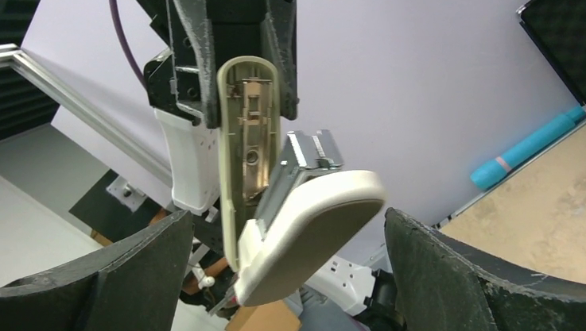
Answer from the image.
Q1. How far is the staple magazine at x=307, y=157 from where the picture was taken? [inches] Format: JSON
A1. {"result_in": 4.1}

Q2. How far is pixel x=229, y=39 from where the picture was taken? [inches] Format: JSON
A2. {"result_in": 7.3}

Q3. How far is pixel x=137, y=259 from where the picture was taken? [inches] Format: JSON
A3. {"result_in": 3.7}

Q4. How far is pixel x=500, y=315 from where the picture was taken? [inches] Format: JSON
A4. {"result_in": 2.6}

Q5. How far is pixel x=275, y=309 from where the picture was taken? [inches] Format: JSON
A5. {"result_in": 32.6}

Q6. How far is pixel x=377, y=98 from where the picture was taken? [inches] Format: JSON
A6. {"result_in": 27.2}

